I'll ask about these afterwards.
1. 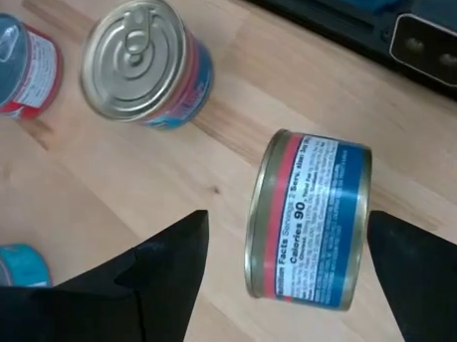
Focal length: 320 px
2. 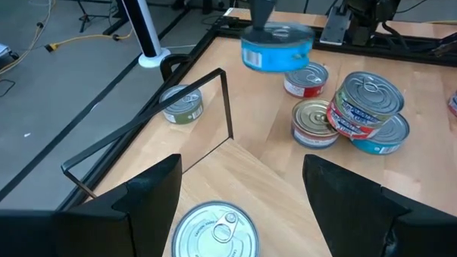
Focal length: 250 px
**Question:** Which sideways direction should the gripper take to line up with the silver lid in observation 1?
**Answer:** Left.

